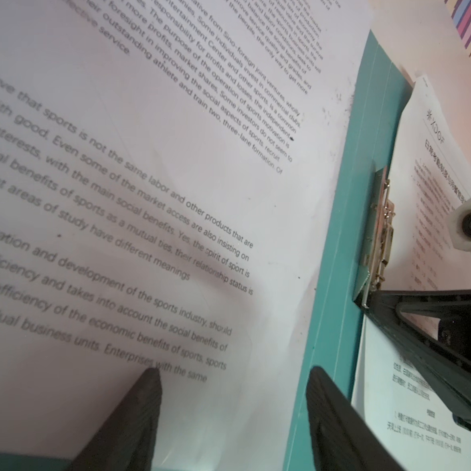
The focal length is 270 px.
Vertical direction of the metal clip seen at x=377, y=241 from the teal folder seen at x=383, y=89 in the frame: down
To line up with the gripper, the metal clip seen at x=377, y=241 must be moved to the left in this image.
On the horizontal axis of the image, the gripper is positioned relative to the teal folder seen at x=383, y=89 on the left.
